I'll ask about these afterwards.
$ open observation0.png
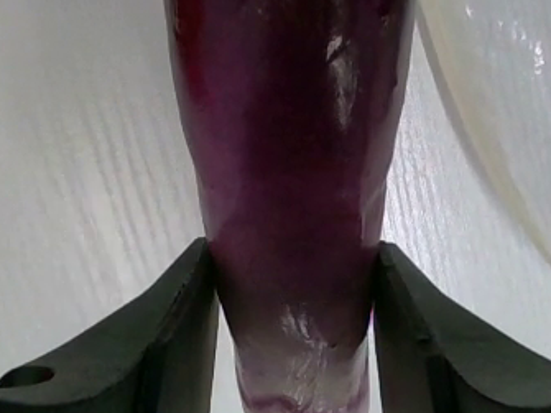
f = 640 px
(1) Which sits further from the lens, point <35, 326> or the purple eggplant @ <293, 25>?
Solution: Point <35, 326>.
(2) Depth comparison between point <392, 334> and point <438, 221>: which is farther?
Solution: Point <438, 221>.
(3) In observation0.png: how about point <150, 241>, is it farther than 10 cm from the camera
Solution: Yes.
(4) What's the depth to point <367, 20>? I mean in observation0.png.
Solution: 9.0 cm.
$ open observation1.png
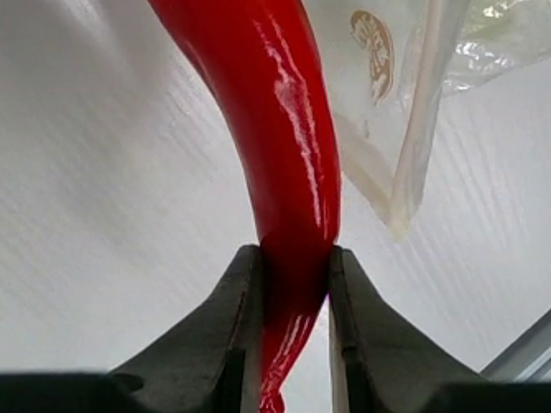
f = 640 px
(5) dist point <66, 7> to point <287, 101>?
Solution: 8.4 cm.
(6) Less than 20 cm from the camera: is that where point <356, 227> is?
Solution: No.
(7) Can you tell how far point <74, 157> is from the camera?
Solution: 17.9 cm.
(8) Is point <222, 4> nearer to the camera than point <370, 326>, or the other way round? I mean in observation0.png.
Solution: Point <222, 4>.
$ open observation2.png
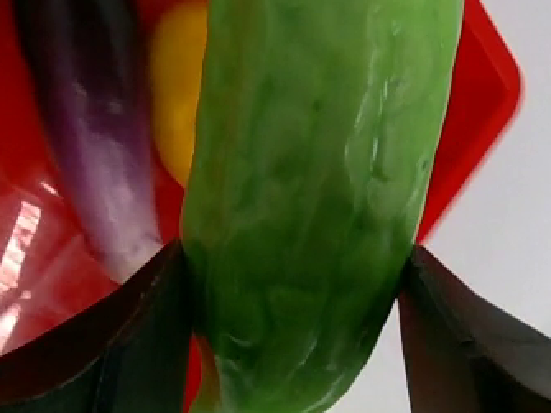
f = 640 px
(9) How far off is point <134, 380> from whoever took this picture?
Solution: 9.1 cm.
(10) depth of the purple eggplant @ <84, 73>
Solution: 23.4 cm.
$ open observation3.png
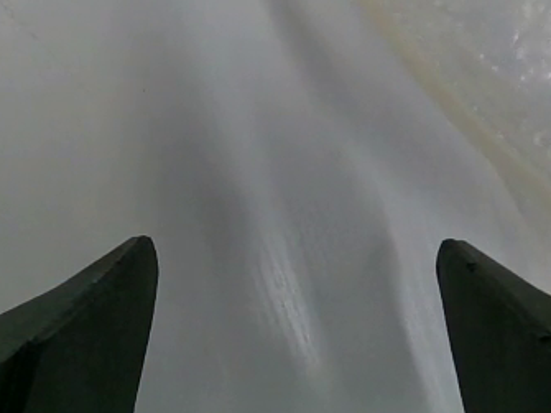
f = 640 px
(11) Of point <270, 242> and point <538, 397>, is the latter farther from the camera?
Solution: No.
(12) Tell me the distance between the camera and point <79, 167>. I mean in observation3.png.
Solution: 18.2 cm.
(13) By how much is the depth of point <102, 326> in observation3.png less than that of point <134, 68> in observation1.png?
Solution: 6.2 cm.
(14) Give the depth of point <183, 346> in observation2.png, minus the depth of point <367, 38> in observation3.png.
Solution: -6.8 cm.
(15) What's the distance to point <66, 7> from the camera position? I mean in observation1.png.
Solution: 16.0 cm.
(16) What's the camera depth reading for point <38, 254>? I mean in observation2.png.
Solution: 28.1 cm.
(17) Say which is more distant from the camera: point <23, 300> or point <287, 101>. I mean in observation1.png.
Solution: Point <23, 300>.
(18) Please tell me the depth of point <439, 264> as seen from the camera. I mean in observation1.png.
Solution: 27.4 cm.
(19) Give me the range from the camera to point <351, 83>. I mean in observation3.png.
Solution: 19.2 cm.
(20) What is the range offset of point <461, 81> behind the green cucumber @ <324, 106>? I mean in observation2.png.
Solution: 20.1 cm.
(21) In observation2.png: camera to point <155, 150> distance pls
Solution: 26.7 cm.
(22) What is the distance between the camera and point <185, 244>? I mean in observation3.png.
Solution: 18.2 cm.
